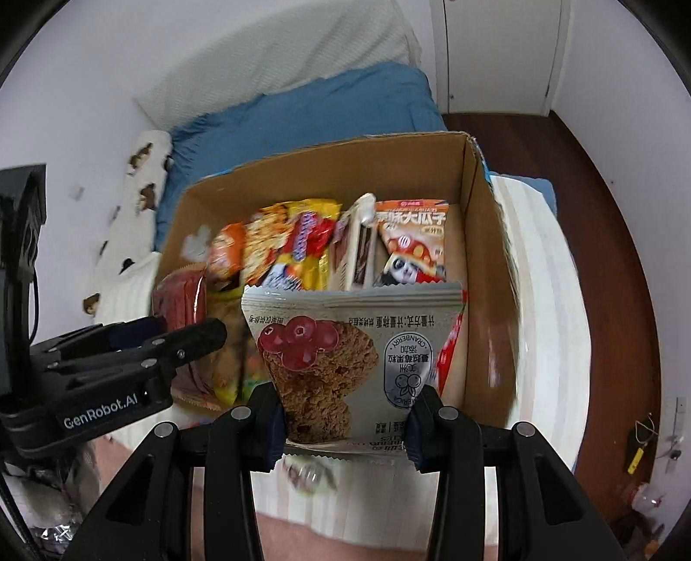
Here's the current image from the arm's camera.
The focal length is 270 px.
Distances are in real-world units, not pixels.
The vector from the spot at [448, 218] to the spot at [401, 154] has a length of 10 cm.
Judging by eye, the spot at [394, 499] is 20 cm from the camera.
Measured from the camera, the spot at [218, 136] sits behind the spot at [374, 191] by 83 cm.
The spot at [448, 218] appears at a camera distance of 28 cm.
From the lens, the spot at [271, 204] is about 32 cm away.
